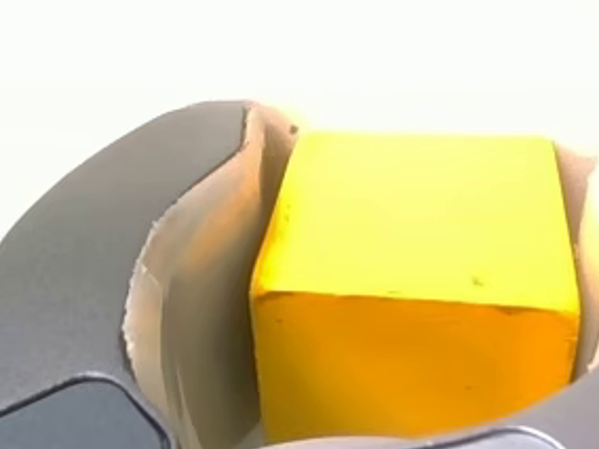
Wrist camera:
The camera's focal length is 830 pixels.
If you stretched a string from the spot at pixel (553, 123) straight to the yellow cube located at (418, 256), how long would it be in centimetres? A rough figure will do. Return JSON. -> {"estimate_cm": 4}
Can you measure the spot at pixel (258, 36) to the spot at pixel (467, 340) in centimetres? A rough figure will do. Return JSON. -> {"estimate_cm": 6}
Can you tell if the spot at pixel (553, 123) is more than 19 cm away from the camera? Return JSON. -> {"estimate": false}
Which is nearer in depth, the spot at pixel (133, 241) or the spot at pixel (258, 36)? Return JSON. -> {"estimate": "spot at pixel (133, 241)"}
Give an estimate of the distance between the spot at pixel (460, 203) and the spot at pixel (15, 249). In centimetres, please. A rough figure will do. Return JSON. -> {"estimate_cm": 6}
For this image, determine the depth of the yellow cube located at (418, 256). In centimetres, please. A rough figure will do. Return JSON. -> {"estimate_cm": 11}
